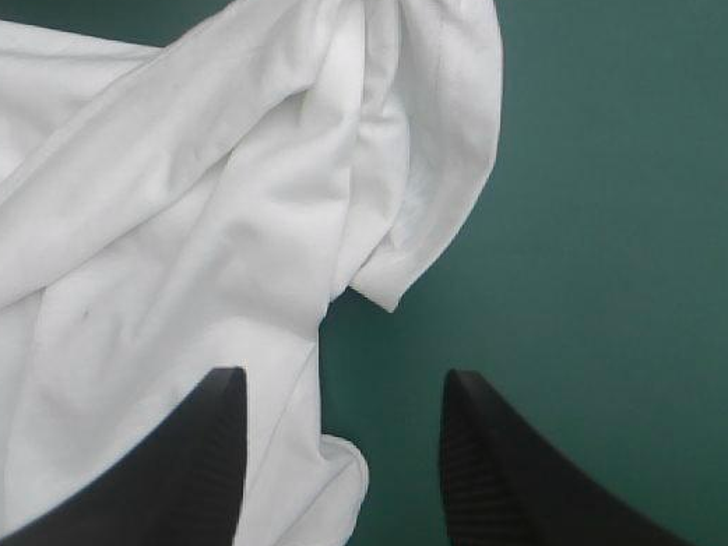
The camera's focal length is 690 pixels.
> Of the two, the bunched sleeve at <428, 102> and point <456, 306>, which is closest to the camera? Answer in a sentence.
The bunched sleeve at <428, 102> is closest.
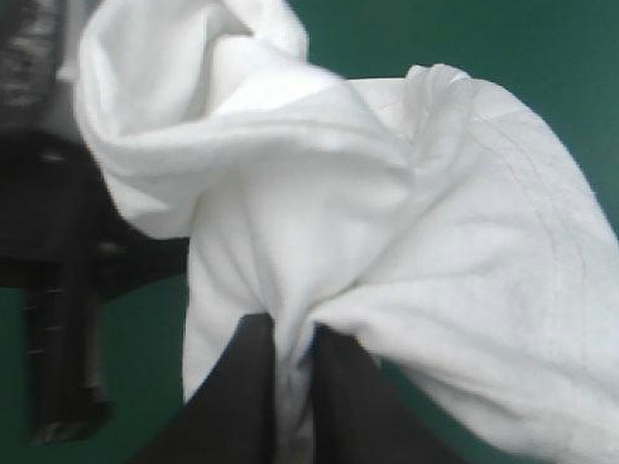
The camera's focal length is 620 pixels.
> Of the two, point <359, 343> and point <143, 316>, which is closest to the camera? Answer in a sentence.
Point <359, 343> is closest.
